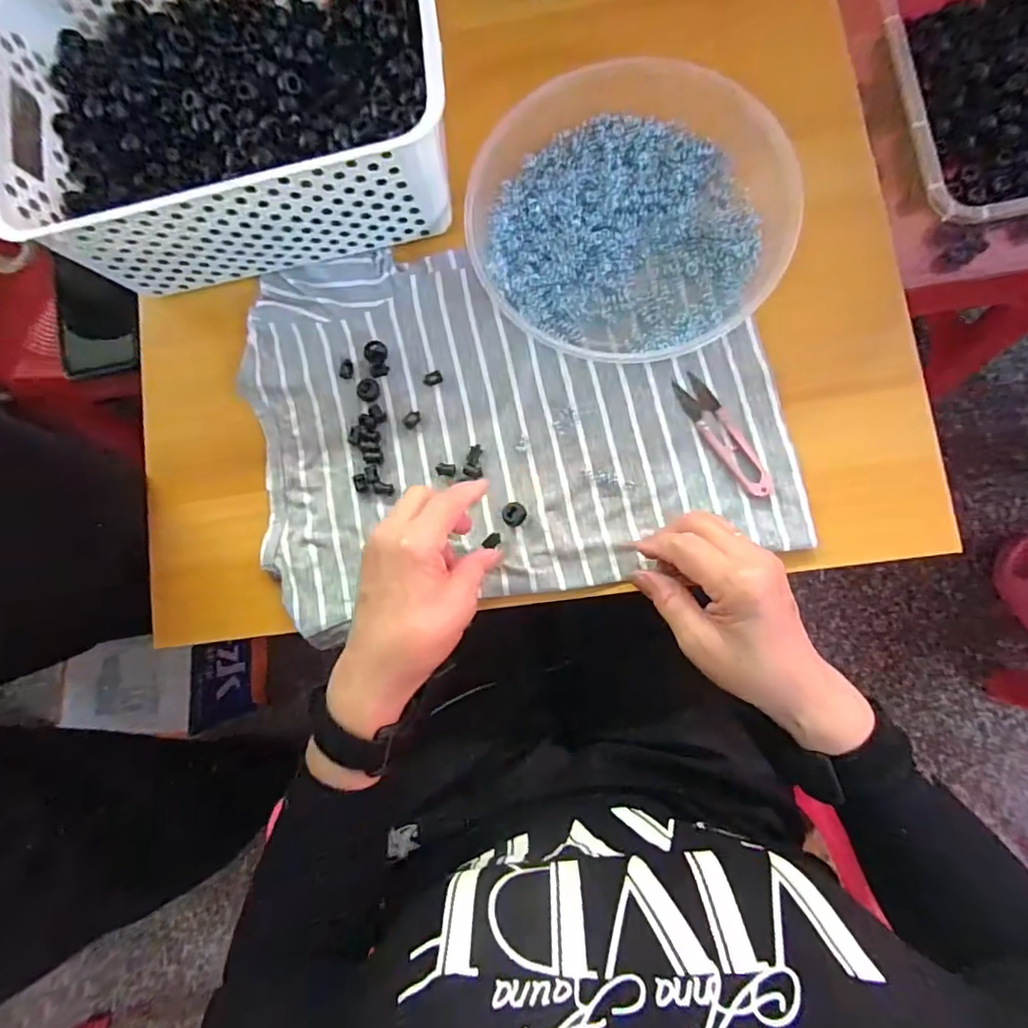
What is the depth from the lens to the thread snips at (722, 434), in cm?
40.2
